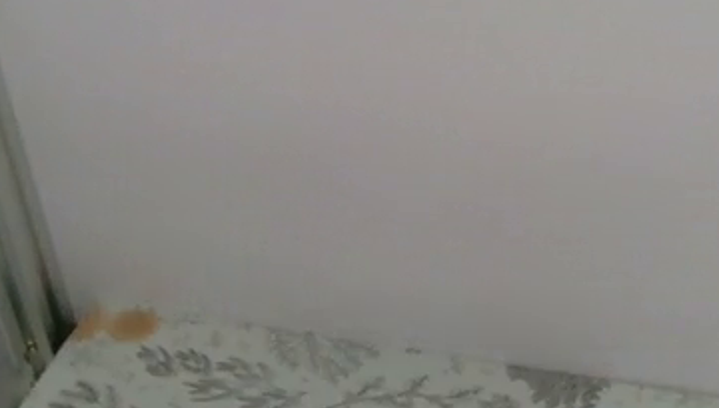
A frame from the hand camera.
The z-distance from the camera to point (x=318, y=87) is 0.418m.
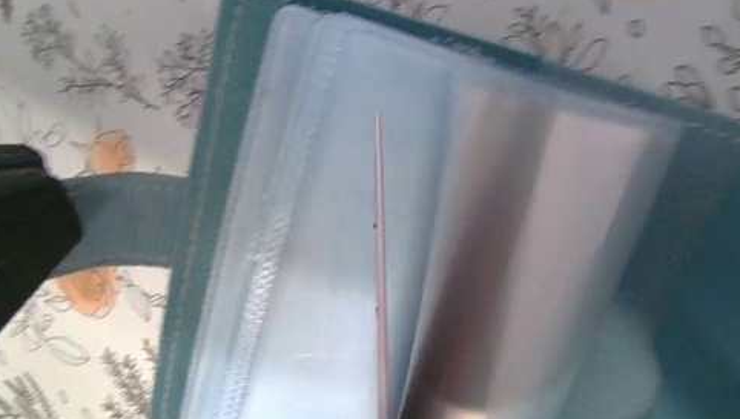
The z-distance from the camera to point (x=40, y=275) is 0.117m.
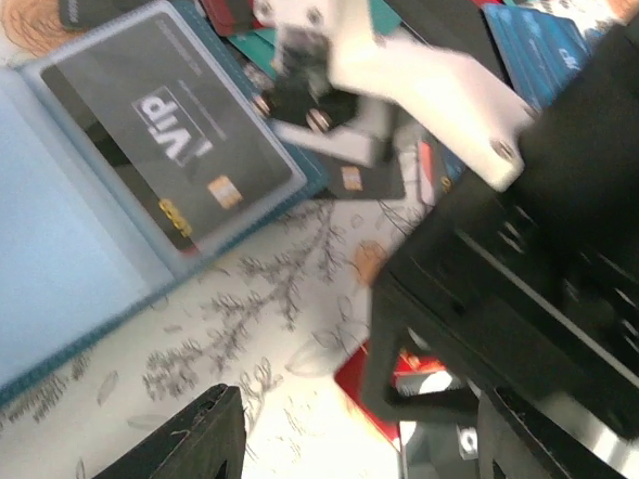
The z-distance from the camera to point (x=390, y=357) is 0.142m.
